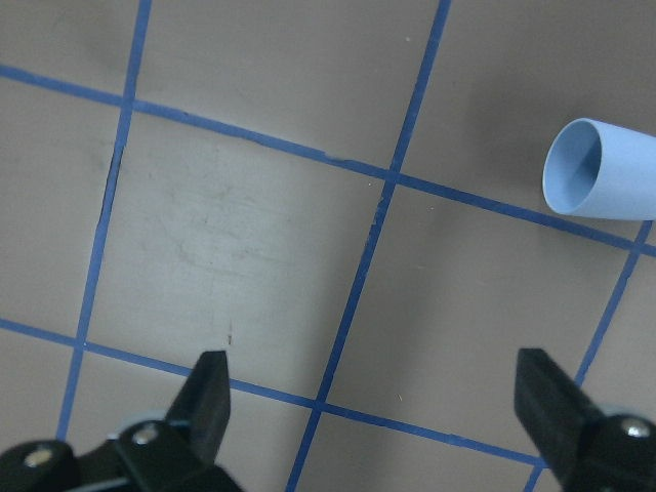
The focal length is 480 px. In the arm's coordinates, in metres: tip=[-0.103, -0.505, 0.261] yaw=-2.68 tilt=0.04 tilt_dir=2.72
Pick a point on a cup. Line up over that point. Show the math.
Cup: pixel (592, 154)
Going straight down, the gripper lands at: (347, 212)
Offset right in the image ≈ 0.214 m
Offset up in the image ≈ 0.049 m
Image right, in the arm's axes = (cos(yaw), sin(yaw)) = (cos(-2.68), sin(-2.68)) = (-0.895, -0.445)
Image up, in the arm's axes = (-sin(yaw), cos(yaw)) = (0.445, -0.895)
Move = offset right × image right + offset up × image up = 0.214 × (-0.895, -0.445) + 0.049 × (0.445, -0.895) = (-0.170, -0.139) m
Goal = tip + move = (-0.103, -0.505) + (-0.170, -0.139) = (-0.273, -0.644) m
Distance to move = √((-0.170)² + (-0.139)²) = 0.220 m
Lined up before the move (within 0.02 m)? 0.220 ≥ 0.02, so no
